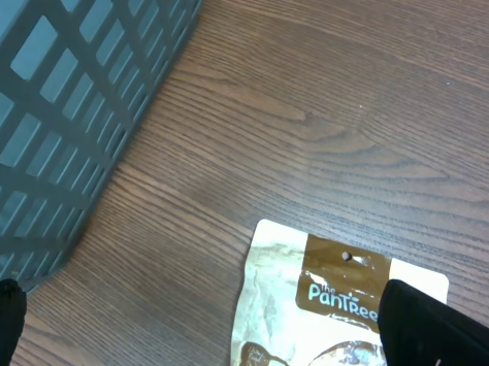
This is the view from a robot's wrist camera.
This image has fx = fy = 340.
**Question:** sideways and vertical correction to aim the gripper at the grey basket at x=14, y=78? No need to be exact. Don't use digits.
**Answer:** Eight centimetres to the left, five centimetres up

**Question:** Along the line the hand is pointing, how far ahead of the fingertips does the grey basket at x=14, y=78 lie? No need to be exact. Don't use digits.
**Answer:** Seven centimetres

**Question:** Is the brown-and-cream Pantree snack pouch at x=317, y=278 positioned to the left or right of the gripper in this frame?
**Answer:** Right

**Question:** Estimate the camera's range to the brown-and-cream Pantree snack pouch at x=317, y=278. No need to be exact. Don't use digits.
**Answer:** Twenty-six centimetres

